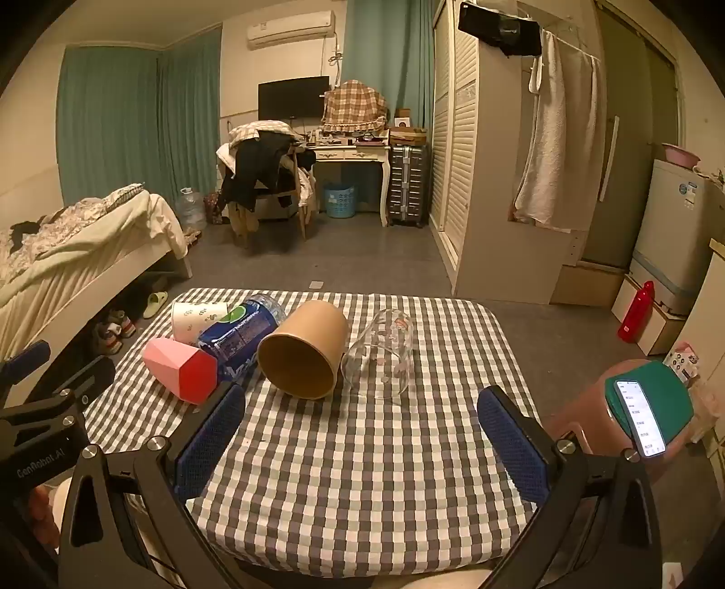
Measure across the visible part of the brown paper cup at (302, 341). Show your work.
Real size: about 11.1 cm
Edge pixels: (290, 393), (312, 300)
Size in the image = sqrt((312 - 290)^2 + (393 - 300)^2) = 96 px
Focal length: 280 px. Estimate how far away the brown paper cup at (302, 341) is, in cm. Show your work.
Depth = focal length * real size / size in the image = 280 * 11.1 / 96 = 32.4 cm
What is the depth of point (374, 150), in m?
2.039
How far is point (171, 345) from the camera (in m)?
0.270
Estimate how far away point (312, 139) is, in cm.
219.1
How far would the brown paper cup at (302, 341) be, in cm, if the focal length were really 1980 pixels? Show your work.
Depth = focal length * real size / size in the image = 1980 * 11.1 / 96 = 228.9 cm
